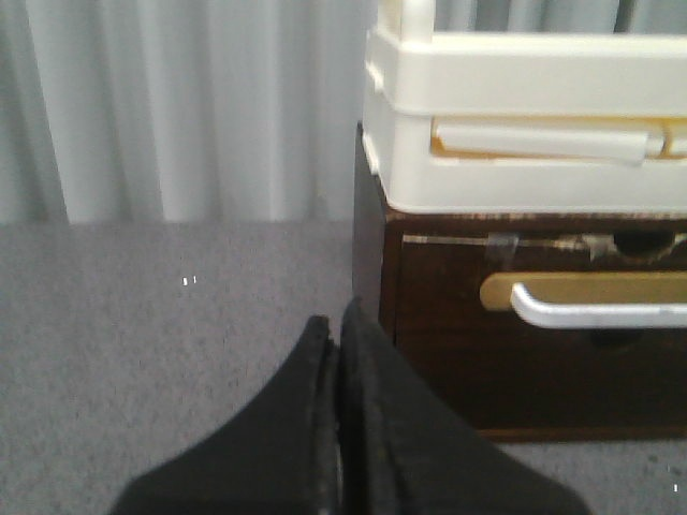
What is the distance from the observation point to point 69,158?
0.742 meters

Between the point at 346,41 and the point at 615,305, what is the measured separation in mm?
502

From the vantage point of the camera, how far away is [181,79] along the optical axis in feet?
2.312

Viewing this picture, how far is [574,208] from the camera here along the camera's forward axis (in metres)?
0.335

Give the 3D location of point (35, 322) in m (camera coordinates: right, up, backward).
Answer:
(-0.332, -0.096, -0.572)

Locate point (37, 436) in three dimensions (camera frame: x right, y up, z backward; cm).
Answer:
(-25.3, -16.7, -43.7)

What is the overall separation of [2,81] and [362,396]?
0.798 meters

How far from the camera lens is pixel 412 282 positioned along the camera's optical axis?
35.0 cm

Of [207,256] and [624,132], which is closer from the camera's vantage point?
[624,132]

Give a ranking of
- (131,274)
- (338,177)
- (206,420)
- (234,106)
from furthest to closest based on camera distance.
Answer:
(338,177) > (234,106) > (131,274) > (206,420)

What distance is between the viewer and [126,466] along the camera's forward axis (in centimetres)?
41.1

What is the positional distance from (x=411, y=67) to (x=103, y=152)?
584 mm

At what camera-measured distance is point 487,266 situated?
1.133 ft

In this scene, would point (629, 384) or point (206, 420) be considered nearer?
point (629, 384)

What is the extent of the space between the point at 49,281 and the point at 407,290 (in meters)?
0.494

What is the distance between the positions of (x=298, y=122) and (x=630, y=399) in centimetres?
52.7

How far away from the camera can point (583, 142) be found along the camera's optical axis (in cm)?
32.0

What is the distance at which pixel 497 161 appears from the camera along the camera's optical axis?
0.324 meters

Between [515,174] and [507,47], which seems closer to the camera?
[507,47]

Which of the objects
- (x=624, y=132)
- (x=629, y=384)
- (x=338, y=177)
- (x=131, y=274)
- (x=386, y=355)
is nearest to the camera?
(x=386, y=355)

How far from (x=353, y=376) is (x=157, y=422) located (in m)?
0.410

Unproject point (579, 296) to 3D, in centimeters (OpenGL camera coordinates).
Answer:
(15.4, -4.1, -34.8)

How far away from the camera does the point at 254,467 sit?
0.060 m
